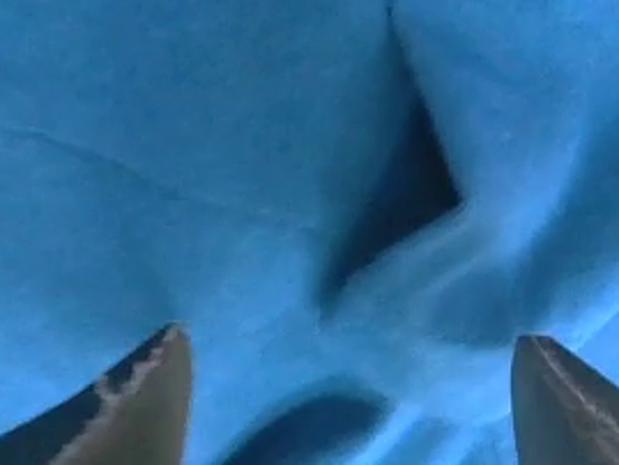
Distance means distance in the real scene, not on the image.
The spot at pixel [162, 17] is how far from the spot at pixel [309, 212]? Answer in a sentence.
It's about 45 mm.
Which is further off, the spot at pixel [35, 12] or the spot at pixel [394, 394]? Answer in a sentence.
The spot at pixel [394, 394] is the farther one.
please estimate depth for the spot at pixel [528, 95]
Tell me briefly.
157 mm.
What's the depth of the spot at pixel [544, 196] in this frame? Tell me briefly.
161 mm, roughly.
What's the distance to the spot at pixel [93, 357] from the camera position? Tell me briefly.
Somewhere near 171 mm.
